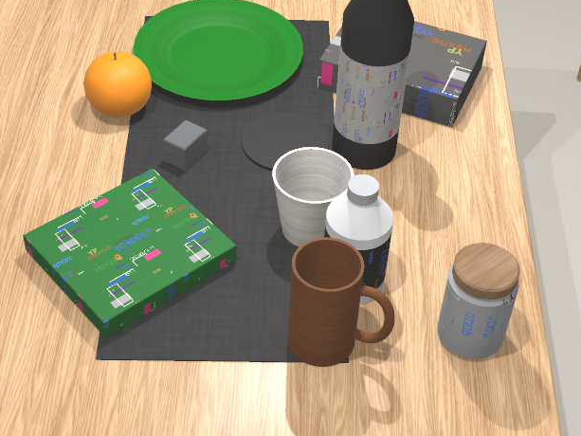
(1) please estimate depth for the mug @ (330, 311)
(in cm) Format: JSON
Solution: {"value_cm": 99.2}
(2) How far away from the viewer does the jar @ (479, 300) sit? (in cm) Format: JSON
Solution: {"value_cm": 100.3}
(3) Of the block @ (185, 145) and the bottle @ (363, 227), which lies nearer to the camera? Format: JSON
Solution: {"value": "bottle"}
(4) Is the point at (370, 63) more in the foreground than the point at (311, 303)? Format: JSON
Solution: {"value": false}
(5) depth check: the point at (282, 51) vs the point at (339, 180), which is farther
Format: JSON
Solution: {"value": "point at (282, 51)"}
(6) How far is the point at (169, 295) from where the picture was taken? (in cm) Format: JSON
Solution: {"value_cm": 109.7}
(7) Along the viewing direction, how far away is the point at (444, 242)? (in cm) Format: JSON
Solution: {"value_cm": 117.7}
